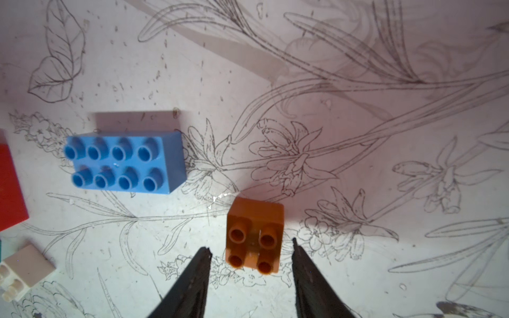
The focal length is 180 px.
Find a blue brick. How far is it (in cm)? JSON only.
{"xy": [124, 162], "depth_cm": 10.2}
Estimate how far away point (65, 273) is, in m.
0.171
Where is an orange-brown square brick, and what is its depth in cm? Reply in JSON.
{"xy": [254, 237], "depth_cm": 9.8}
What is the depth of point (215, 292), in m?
0.142
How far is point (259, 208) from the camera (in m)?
0.106
